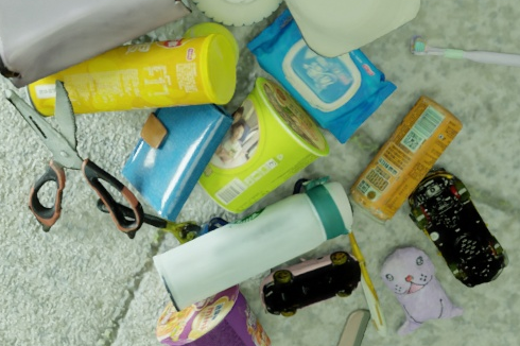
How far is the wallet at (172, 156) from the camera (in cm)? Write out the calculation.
Edge pixels: (220, 106), (156, 215)
Real size across the line of sight: about 13.7 cm
Size in the image = sqrt((220 - 156)^2 + (215 - 106)^2) = 126 px
Focal length: about 970 px
Distance = focal length * real size / size in the image = 970 * 13.7 / 126 = 105.5 cm
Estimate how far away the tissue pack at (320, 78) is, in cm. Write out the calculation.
Edge pixels: (273, 21), (370, 116)
Real size across the line of sight: about 14.8 cm
Size in the image = sqrt((370 - 273)^2 + (116 - 21)^2) = 136 px
Distance = focal length * real size / size in the image = 970 * 14.8 / 136 = 105.6 cm
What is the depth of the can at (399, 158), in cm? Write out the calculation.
Edge pixels: (444, 107), (364, 209)
Real size across the line of sight: about 14.5 cm
Size in the image = sqrt((444 - 364)^2 + (209 - 107)^2) = 130 px
Distance = focal length * real size / size in the image = 970 * 14.5 / 130 = 108.2 cm
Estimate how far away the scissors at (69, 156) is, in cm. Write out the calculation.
Edge pixels: (55, 86), (143, 222)
Real size across the line of sight: about 17.6 cm
Size in the image = sqrt((143 - 55)^2 + (222 - 86)^2) = 162 px
Distance = focal length * real size / size in the image = 970 * 17.6 / 162 = 105.4 cm
